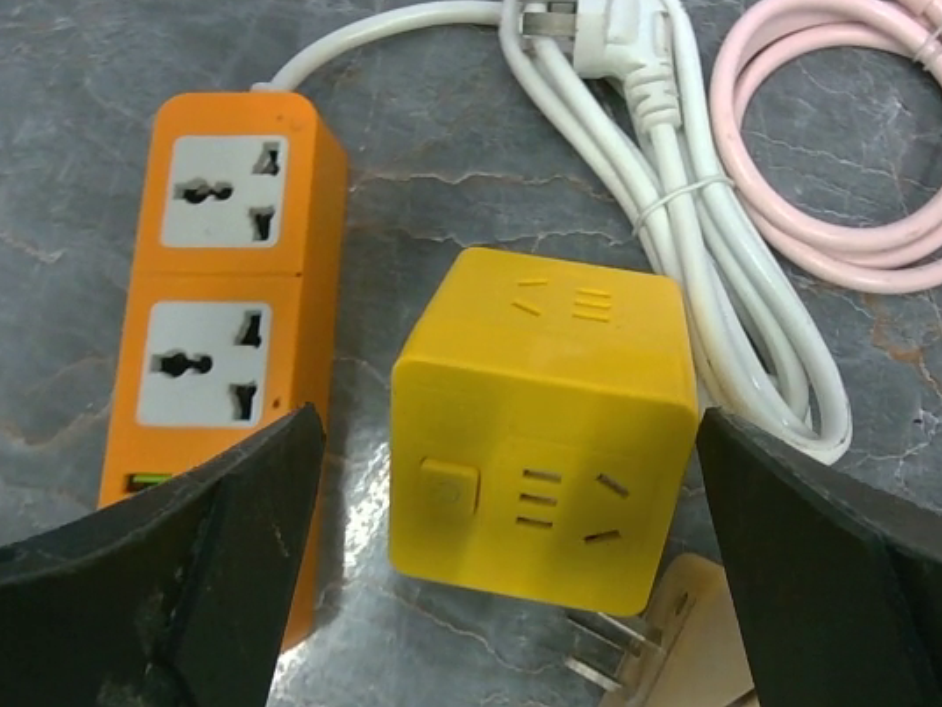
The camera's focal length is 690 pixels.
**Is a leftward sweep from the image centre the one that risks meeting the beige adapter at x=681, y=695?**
no

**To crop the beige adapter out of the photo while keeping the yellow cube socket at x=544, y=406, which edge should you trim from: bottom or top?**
bottom

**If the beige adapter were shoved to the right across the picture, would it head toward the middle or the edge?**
the edge

